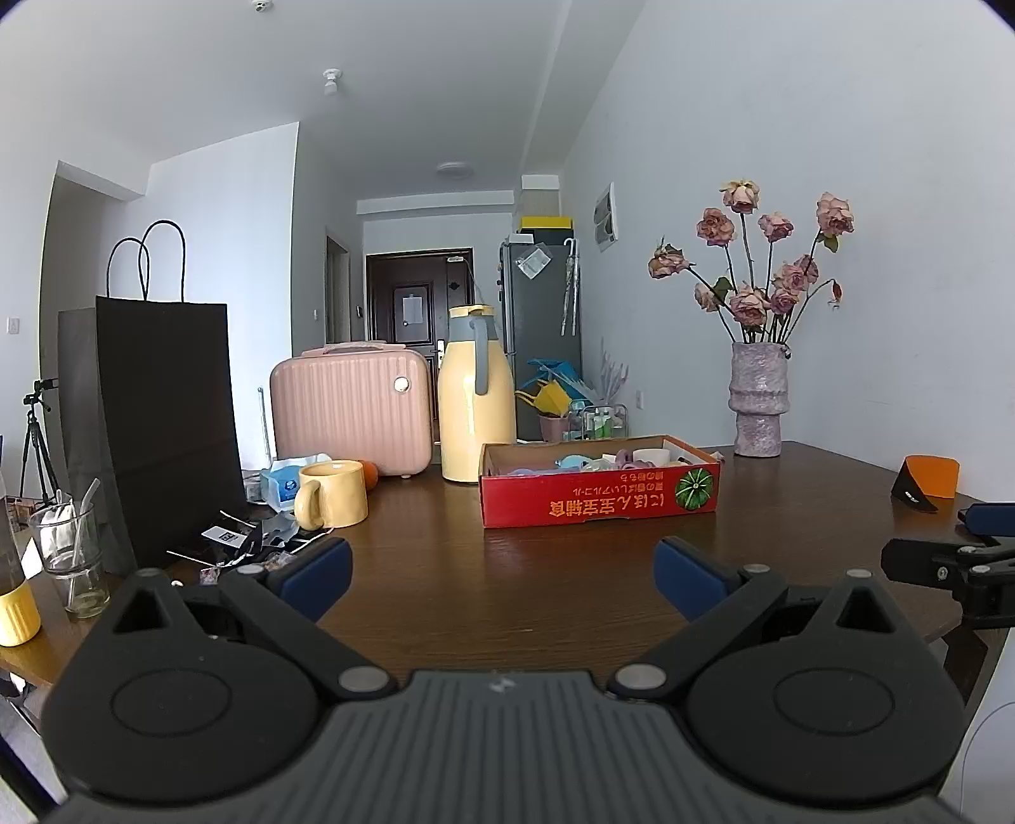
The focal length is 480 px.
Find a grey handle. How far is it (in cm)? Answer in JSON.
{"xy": [481, 364], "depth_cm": 76.5}
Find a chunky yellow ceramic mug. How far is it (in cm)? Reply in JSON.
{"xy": [331, 495], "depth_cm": 60.6}
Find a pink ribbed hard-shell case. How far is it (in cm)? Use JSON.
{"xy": [351, 405], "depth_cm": 82.6}
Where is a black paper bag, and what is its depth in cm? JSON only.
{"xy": [168, 418], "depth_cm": 48.0}
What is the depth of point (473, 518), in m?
0.649
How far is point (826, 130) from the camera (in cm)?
72.8
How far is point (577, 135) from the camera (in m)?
3.020
